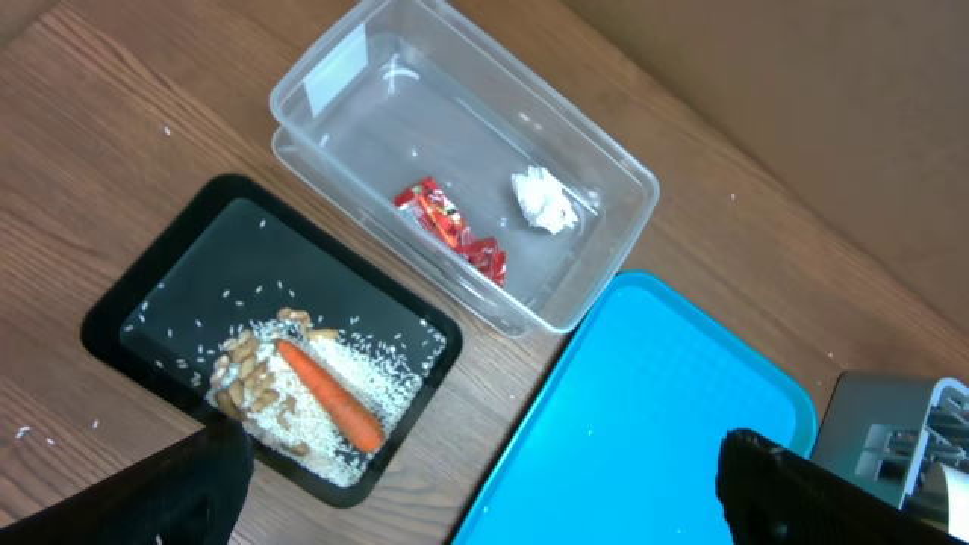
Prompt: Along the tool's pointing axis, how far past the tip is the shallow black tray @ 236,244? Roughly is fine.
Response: ~349mm

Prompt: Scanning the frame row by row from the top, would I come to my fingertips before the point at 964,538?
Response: Yes

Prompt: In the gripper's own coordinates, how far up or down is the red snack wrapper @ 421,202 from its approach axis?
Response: Down 75mm

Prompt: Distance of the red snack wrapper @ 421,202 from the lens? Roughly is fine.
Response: ~475mm

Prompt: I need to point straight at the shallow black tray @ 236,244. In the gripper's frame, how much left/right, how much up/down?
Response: Left 232mm, then down 104mm

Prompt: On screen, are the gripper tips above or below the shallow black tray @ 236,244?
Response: Below

